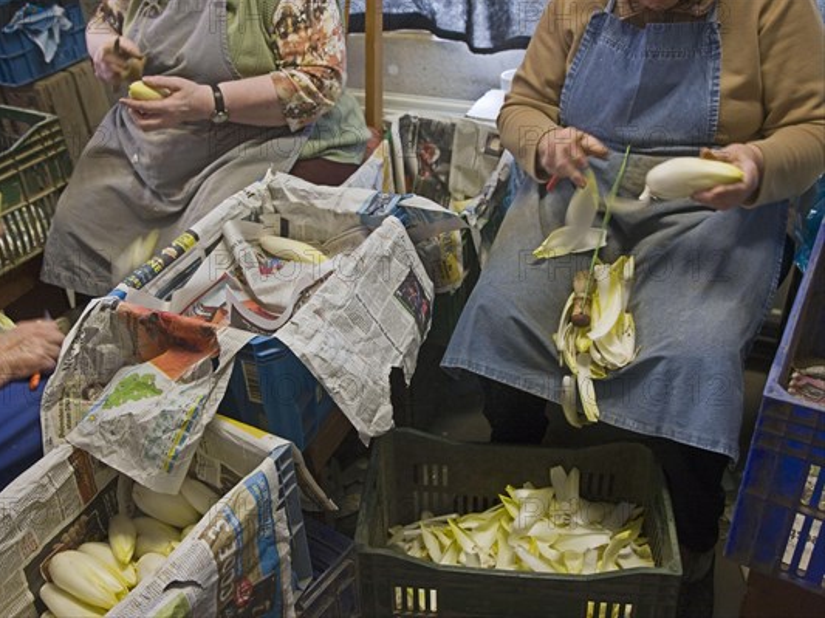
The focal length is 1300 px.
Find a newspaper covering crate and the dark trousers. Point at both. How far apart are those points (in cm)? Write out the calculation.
Newspaper covering crate: pixel (308, 296), depth ~ 178.8 cm
Dark trousers: pixel (672, 456), depth ~ 195.6 cm
Gap across the image ~ 59.0 cm
Depth gap = 195.6 - 178.8 = 16.8 cm
Straight-line distance = sqrt(gap across the image**2 + depth gap**2) = sqrt(59.0**2 + 16.8**2) = 61.3 cm
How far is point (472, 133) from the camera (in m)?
2.329
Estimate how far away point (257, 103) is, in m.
2.043
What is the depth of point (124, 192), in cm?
216.8
